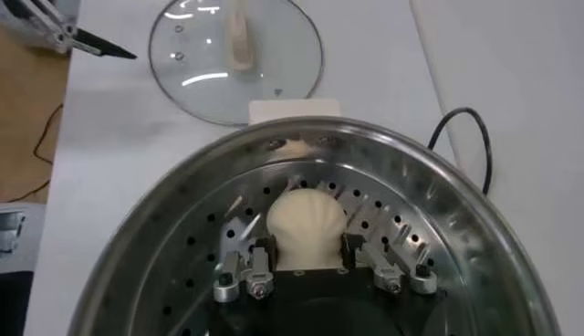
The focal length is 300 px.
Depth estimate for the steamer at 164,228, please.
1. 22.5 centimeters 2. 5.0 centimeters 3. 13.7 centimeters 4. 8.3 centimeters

1.

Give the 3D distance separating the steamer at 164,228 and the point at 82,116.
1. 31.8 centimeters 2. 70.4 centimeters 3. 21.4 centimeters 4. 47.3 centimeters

1.

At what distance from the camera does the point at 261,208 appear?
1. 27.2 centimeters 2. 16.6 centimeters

1.

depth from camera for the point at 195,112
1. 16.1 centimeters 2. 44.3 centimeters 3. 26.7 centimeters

2.

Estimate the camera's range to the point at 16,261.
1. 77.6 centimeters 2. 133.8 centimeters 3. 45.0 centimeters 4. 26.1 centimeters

1.

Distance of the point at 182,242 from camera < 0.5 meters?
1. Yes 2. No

1.

